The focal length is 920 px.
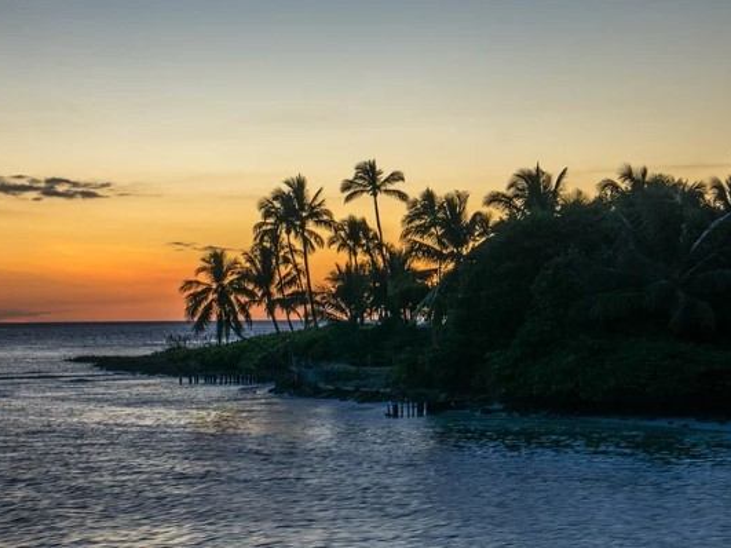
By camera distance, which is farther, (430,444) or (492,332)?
(492,332)

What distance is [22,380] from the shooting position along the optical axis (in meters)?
77.3

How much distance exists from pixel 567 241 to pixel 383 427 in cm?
1412

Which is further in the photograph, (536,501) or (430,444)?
(430,444)

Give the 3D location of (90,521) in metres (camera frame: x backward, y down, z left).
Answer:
(-22.55, 6.10, 6.79)

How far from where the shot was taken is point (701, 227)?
4387 centimetres

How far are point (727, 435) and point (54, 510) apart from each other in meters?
24.5

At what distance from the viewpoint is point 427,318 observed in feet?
184

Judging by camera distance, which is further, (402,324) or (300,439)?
(402,324)

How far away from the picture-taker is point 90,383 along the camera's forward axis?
73799 millimetres

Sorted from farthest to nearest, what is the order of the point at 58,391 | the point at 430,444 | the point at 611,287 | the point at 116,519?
1. the point at 58,391
2. the point at 611,287
3. the point at 430,444
4. the point at 116,519

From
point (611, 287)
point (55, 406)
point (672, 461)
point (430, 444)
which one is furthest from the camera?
point (55, 406)

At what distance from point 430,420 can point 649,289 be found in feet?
37.7

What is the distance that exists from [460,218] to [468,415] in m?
22.2

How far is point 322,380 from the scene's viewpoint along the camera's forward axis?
62047mm

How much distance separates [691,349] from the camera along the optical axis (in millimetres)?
39110

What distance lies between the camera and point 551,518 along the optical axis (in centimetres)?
2211

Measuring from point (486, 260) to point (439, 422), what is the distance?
387 inches

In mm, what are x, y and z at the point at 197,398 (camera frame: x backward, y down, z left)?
(-59129, 8041, 10838)

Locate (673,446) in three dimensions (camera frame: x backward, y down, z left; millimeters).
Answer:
(-32799, 6118, -10914)

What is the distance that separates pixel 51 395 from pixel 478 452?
3857 centimetres

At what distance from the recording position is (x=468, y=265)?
4938 centimetres

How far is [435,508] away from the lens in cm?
2359
